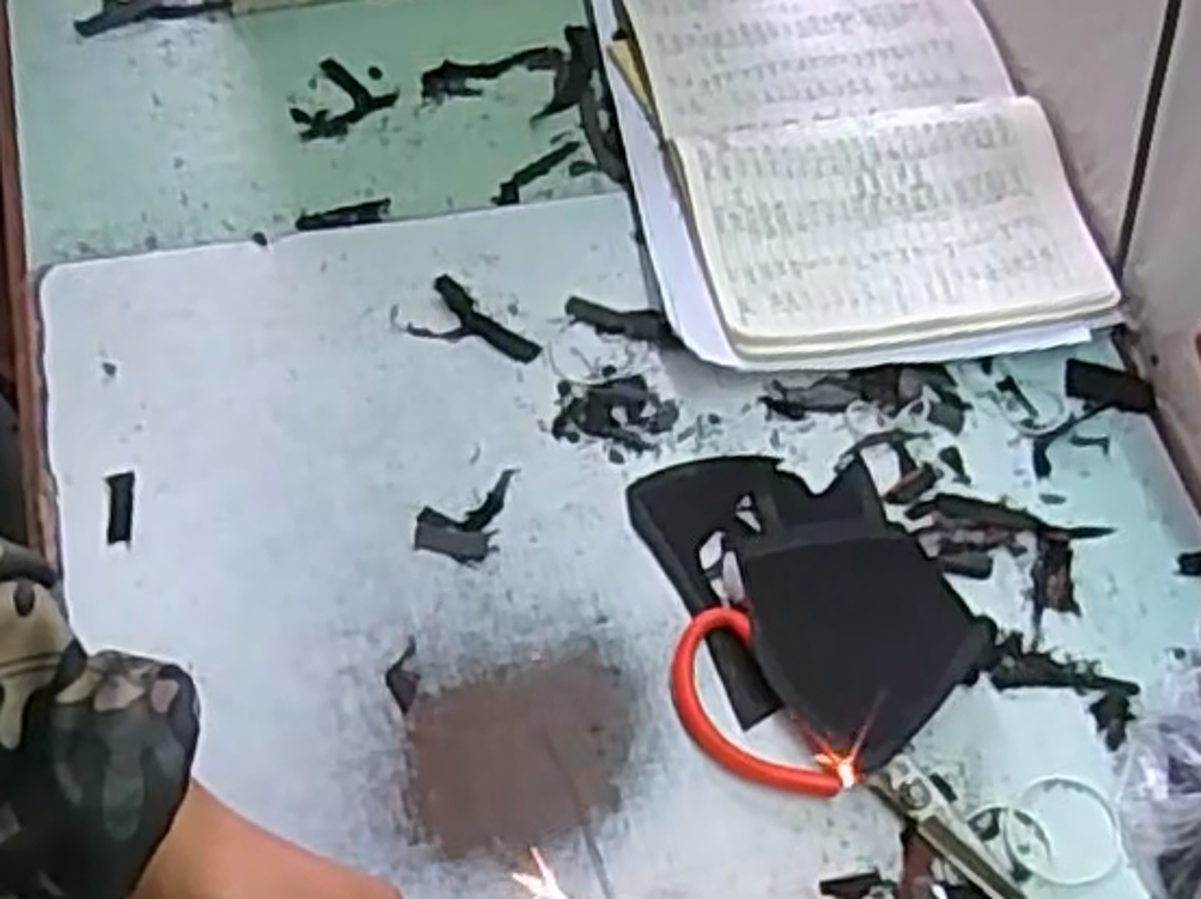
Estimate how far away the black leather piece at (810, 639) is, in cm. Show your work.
Edge pixels: (665, 467), (887, 764)
Real size ≈ 16.8 cm
Size in the image = √((887 - 665)² + (764 - 467)²) = 371 px
Focal length ≈ 1360 px
Distance = focal length · real size / size in the image = 1360 · 16.8 / 371 = 61.6 cm
